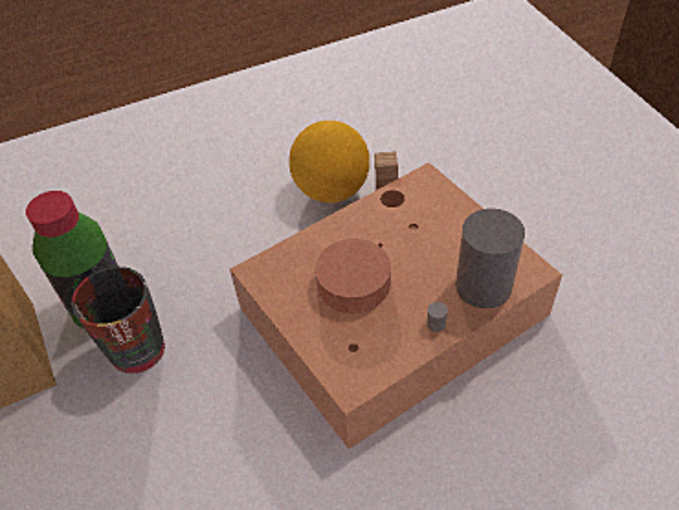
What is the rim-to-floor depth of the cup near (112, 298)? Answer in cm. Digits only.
6
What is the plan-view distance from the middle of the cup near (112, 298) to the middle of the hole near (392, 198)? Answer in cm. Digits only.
21
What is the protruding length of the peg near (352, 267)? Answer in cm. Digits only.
2
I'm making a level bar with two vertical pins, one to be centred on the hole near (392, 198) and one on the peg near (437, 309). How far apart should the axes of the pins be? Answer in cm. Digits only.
12
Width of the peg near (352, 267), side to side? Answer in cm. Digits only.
5
